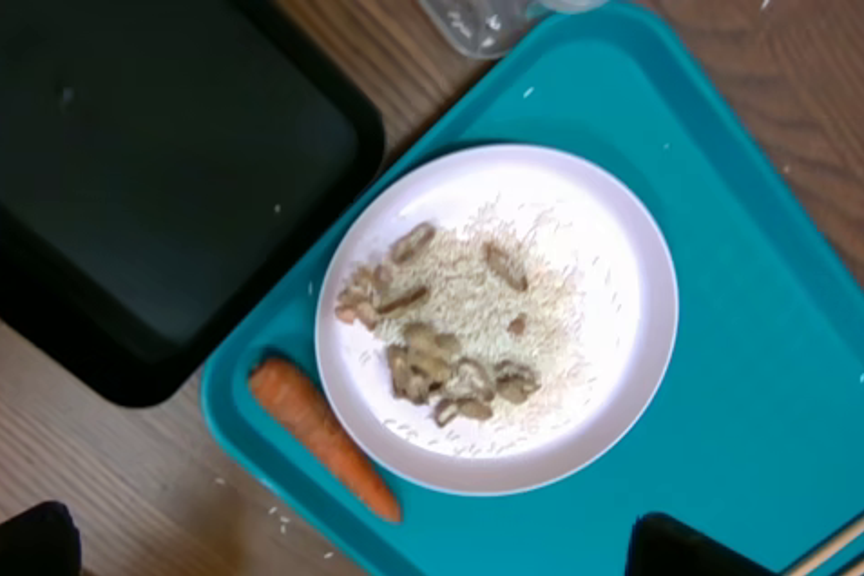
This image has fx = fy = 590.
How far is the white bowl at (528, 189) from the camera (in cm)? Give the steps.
Physical size ~ 18.6 cm
Edge pixels: (317, 319), (676, 319)
Size in the image = 676 - 317 = 359 px
Depth = focal length * physical size / size in the image = 590 * 18.6 / 359 = 30.6 cm
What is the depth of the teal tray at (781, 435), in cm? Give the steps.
Physical size ~ 30.4 cm
Edge pixels: (333, 539), (794, 200)
Size in the image = sqrt((794 - 333)**2 + (539 - 200)**2) = 572 px
Depth = focal length * physical size / size in the image = 590 * 30.4 / 572 = 31.4 cm
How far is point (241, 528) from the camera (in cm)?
35.1
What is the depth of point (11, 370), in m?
0.318
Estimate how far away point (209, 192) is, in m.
0.294
